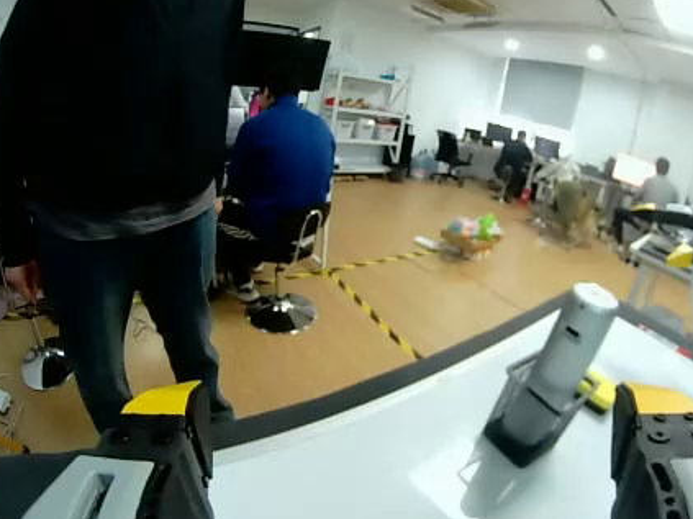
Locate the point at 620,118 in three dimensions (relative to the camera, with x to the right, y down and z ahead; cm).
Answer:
(365.4, -194.2, 335.4)

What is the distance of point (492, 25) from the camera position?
3593mm

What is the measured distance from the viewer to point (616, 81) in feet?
10.63

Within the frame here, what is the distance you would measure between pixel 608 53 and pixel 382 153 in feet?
11.73

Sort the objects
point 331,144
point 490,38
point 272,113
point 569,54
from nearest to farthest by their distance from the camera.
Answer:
point 272,113 → point 331,144 → point 569,54 → point 490,38

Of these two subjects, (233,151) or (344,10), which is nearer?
(233,151)

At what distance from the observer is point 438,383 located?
40.4 centimetres

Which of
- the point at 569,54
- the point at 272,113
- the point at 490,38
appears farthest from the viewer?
the point at 490,38

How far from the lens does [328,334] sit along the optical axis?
1.72 meters

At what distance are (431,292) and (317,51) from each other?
1717mm

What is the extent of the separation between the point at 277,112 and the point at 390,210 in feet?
8.18

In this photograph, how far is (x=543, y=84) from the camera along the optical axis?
14.001ft

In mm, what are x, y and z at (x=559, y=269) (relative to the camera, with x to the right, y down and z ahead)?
(1867, 109, 2657)

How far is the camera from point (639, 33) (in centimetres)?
205.6

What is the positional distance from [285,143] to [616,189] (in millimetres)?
4341

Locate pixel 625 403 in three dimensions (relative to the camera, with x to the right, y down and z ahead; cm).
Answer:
(7.6, 4.4, 6.9)

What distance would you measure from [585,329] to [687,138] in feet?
15.92

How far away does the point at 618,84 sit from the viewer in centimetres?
323.4

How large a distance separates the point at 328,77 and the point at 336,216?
7.740ft

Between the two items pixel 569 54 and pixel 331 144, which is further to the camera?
pixel 569 54

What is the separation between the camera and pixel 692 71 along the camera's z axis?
1.98 meters

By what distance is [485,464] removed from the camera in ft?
0.96

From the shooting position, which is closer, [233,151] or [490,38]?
[233,151]
